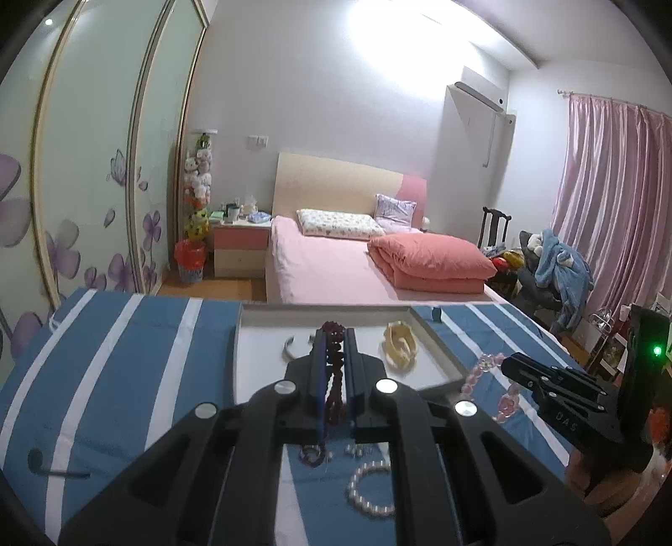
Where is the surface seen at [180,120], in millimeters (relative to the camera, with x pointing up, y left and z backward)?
(1271, 1280, -1565)

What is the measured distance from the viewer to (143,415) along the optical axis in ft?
0.67

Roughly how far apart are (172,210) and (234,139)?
0.80 m

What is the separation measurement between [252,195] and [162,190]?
0.80 meters

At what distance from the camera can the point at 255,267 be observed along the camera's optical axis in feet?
6.64

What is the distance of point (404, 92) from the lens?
6.595 ft

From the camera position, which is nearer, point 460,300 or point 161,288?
point 460,300

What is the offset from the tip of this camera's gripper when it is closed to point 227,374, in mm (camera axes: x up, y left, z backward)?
(-99, 145, -175)

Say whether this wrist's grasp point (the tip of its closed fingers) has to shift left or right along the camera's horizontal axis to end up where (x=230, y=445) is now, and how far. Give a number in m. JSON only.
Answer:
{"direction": "left", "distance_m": 0.031}

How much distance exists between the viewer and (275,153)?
2.01m

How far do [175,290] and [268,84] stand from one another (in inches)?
73.00

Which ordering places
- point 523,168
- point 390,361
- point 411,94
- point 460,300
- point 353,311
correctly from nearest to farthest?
point 390,361, point 353,311, point 460,300, point 411,94, point 523,168

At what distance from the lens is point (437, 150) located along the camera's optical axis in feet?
7.75

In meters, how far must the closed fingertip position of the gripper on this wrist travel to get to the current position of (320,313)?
0.32

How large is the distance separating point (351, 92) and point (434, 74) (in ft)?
3.30

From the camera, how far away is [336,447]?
239 mm

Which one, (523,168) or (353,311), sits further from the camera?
(523,168)

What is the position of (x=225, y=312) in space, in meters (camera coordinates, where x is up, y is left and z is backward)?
(-0.069, 0.196, -0.428)

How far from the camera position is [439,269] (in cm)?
131.6

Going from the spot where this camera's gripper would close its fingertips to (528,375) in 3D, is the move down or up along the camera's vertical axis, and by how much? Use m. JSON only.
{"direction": "down", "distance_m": 0.050}

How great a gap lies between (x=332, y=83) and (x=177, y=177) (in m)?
1.58

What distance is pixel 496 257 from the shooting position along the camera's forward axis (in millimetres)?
2165

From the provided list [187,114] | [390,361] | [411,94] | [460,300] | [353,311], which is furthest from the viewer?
[411,94]

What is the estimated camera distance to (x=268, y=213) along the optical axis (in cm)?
219.7

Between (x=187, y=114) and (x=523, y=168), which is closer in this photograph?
(x=187, y=114)

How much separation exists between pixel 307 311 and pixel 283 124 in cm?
203.1

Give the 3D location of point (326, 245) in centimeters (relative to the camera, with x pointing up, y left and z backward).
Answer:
(19.6, 6.2, -176.2)
